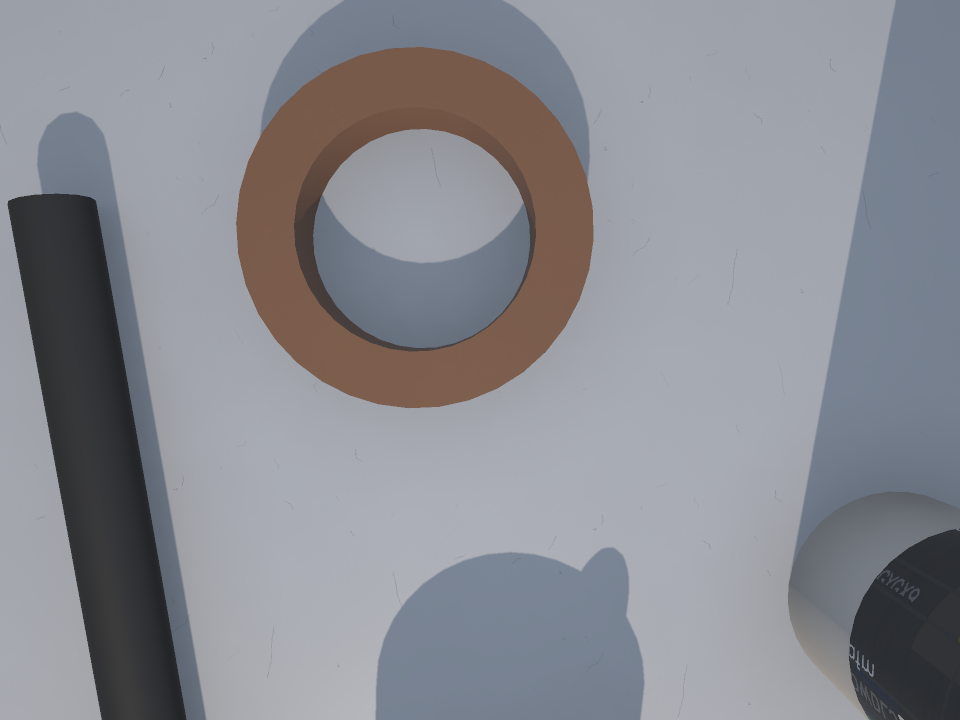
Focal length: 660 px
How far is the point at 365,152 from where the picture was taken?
0.230 meters.

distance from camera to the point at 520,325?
0.210 meters.

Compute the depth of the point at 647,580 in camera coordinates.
0.240 meters.

